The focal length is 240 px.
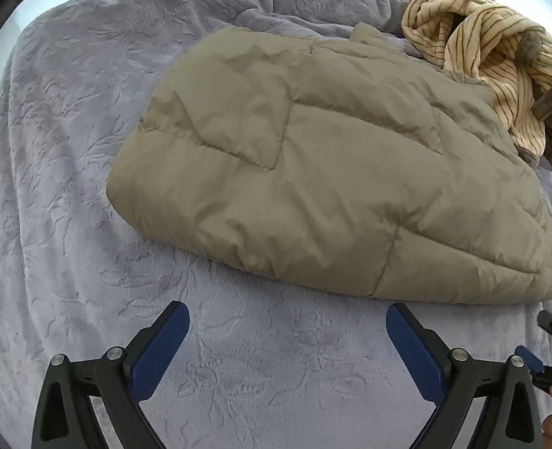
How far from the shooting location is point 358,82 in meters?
0.160

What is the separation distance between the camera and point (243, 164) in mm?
143

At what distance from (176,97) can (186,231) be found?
3.96 inches

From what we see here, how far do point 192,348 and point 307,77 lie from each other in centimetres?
22.8

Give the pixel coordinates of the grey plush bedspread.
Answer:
(54, 204)

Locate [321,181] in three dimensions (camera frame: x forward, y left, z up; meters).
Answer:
(0.147, -0.029, 0.028)

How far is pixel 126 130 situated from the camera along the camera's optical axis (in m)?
0.184

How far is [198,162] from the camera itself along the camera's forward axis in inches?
5.46

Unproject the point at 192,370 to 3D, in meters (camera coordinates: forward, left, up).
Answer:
(0.134, 0.059, -0.100)

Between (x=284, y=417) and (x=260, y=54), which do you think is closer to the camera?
(x=284, y=417)

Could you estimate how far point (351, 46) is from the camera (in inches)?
8.05

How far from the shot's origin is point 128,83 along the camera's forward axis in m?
0.199

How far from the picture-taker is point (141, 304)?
0.474 ft

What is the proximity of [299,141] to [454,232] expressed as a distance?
0.448ft

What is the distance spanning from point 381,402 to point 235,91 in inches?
10.76

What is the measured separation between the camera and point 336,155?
15.3cm

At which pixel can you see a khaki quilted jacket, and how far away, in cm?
[322,165], 15.1 cm
